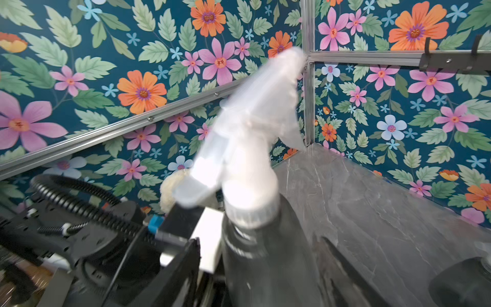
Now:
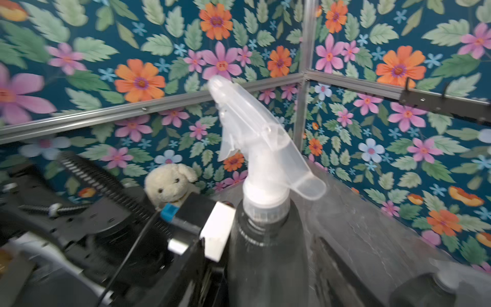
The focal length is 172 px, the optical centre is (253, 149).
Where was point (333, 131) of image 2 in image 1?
[347, 113]
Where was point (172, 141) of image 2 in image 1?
[181, 147]
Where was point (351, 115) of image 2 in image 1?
[365, 92]
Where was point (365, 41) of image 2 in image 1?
[372, 7]
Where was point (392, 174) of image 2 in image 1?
[419, 150]
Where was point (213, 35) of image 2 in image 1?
[207, 32]
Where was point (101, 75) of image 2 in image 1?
[105, 92]
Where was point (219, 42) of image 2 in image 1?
[214, 39]
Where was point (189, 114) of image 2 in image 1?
[194, 118]
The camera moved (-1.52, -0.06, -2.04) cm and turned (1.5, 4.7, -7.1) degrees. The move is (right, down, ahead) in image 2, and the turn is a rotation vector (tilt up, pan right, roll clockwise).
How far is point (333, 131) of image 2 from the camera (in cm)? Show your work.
Same point in image 1: (347, 113)
Lens distortion: small
Corrected for the turn = (347, 113) rotated by (-1.5, -4.7, 7.1) degrees = (332, 130)
Disparity in x = 332 − 333 = -1 px, too small to triangulate
Depth by eye ≈ 74.6 cm
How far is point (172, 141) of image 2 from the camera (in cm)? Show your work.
Same point in image 1: (181, 147)
Lens distortion: small
Corrected for the turn = (181, 147) rotated by (-1.5, -4.7, 7.1) degrees = (164, 141)
Disparity in x = 164 − 172 = -8 px, too small to triangulate
Depth by eye ≈ 59.9 cm
